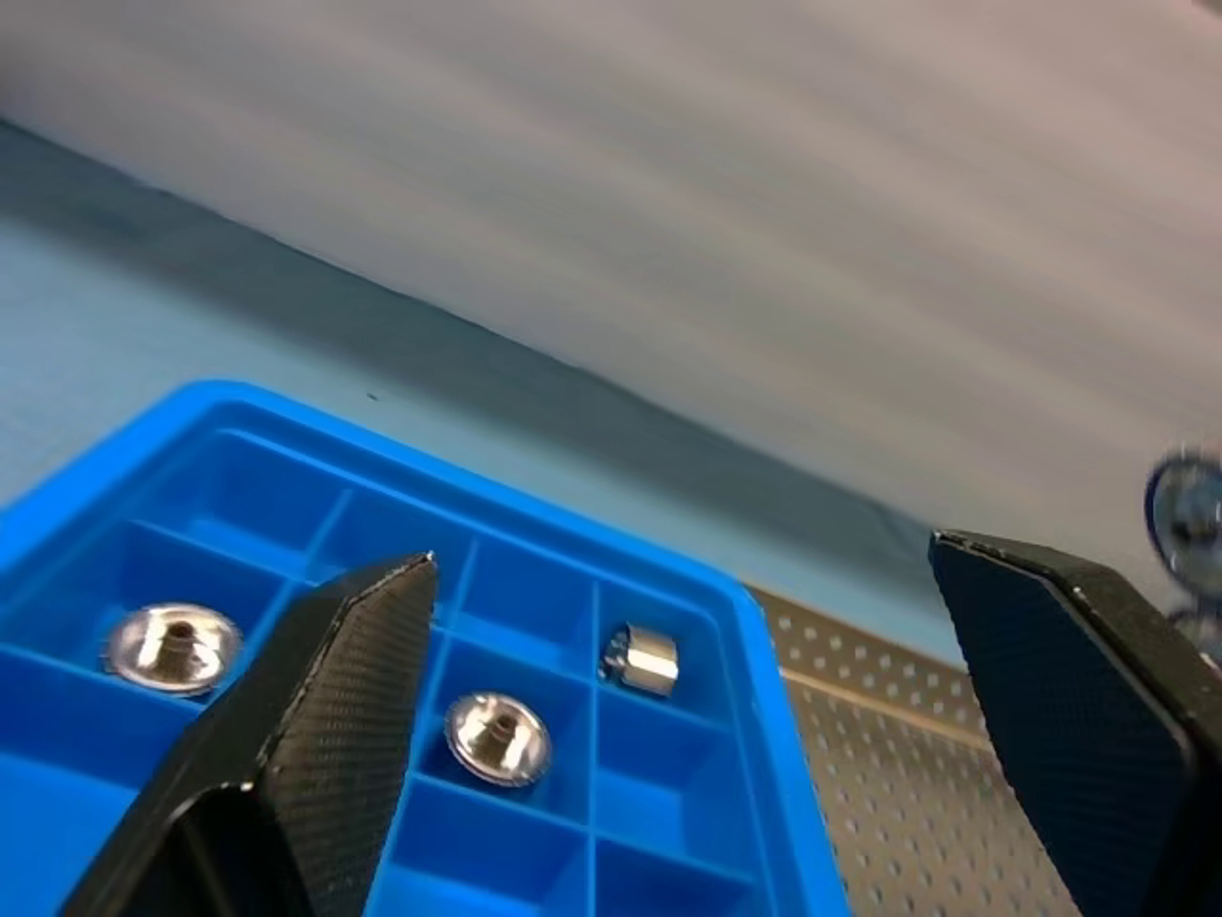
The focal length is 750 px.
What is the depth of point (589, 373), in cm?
66.2
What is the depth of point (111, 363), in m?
0.38
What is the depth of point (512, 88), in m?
0.56
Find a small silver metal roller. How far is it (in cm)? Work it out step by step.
Position in the image: (638, 658)
Edges: (605, 647), (679, 671)
Apparent span = √((679 − 605)² + (671 − 647)²) = 78 px
Real span ≈ 3.0 cm
Depth = focal length × real span / apparent span = 750 × 3.0 / 78 = 28.8 cm
